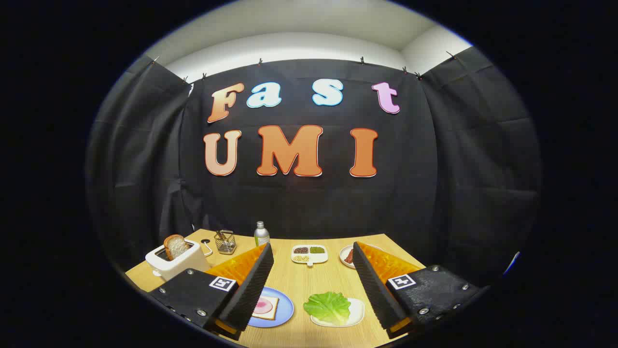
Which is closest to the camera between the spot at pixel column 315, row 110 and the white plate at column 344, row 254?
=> white plate at column 344, row 254
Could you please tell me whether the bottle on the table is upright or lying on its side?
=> It is upright.
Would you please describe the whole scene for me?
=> A wooden table holds a white toaster with bread, a bottle, a divided dish, and plates of food, including one with leafy greens. Two gripper fingers with orange inner surfaces reach in from the left and right. Behind the table, a black curtain displays large colourful letters reading "Fast UMI".
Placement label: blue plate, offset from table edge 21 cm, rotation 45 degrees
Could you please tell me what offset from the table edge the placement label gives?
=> The label gives an offset of 21 cm from the table edge.
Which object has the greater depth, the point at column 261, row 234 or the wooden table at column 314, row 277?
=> point at column 261, row 234
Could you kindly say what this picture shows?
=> It shows a wide-angle view of a gripper over a wooden table set with food and a toaster, in front of a black curtain with large letters on it.
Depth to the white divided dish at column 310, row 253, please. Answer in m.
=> 0.618
